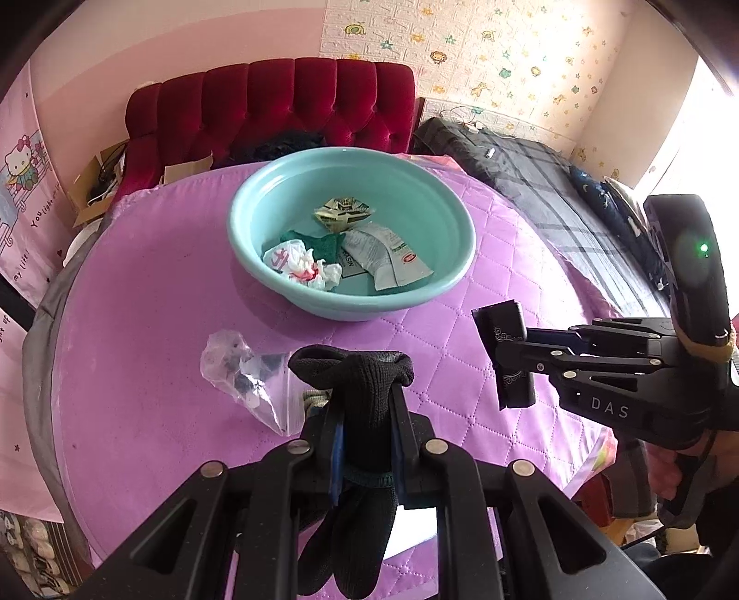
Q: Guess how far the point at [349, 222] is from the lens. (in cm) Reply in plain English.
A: About 35.5 cm from the camera.
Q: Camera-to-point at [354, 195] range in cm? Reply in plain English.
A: Close to 38.9 cm.
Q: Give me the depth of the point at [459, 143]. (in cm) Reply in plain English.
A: The camera is 107.8 cm from the point at [459, 143].
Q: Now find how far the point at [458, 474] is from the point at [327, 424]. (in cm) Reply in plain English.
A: Straight line: 4.6 cm.
